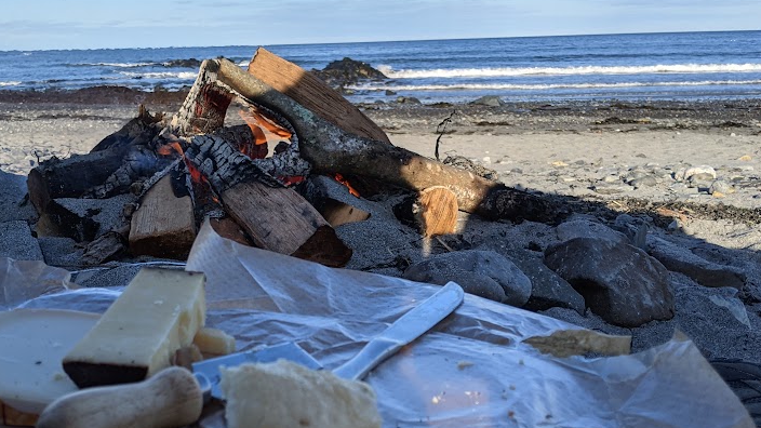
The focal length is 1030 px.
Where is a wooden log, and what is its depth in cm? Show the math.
Pixel: (382, 157)
Edges: (216, 72), (553, 218)
Size in pixels = sqrt((553 - 216)**2 + (218 - 72)**2) = 367 px
Actual size ~ 48.7 cm
Distance = focal length * actual size / size in pixels = 1030 * 48.7 / 367 = 136.7 cm
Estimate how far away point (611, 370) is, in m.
0.59
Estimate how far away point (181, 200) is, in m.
1.15
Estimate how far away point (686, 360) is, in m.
0.57
